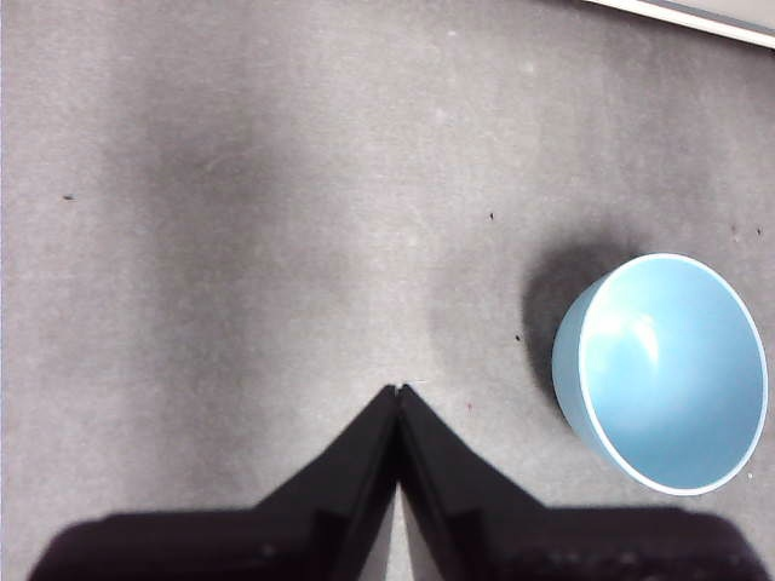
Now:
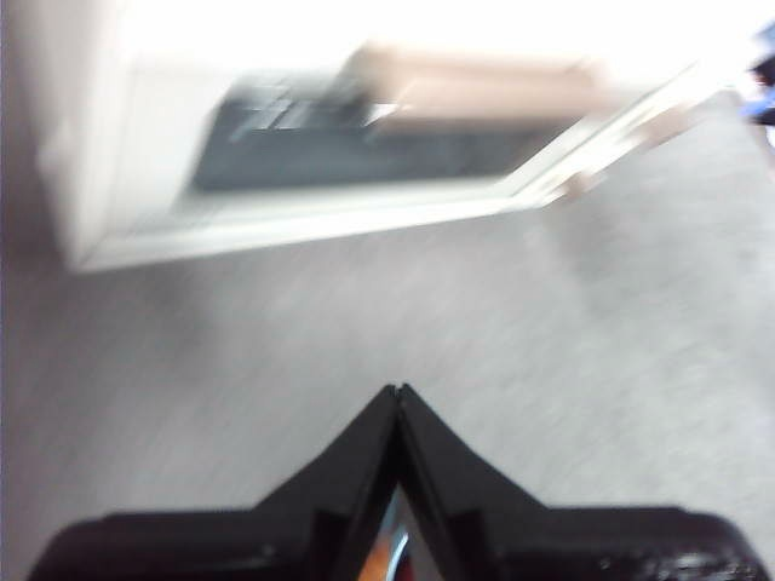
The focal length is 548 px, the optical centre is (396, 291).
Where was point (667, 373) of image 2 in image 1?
out of view
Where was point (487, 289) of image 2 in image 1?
[734, 138]
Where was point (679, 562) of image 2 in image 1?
on the gripper
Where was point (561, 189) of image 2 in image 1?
out of view
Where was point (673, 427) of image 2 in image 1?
out of view
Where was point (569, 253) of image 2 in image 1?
out of view
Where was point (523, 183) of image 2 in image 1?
out of view
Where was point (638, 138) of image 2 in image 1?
out of view
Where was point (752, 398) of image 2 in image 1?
out of view
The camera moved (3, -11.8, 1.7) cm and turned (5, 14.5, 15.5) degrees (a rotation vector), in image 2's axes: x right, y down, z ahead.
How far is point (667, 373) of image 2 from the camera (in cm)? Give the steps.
Match in image 1: out of view, so can't triangulate
Depth by eye ≈ 50.3 cm
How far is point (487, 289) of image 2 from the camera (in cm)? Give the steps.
Match in image 1: (734, 138)
Lens distortion: small
Without the rotation = (734, 138) rotated by (-5, -14.5, -15.5) degrees = (523, 144)
Disparity in y = 144 - 289 = -145 px
Pixels from centre = 144 - 291 = -147 px
Depth = (focal length * move down - pixels from centre * move ahead) / disparity = (548 * (-11.8) - (-147) * 1.7) / (-145) = (-6466.4 - (-249.9)) / (-145) = -6216.5 / (-145) = 42.9 cm
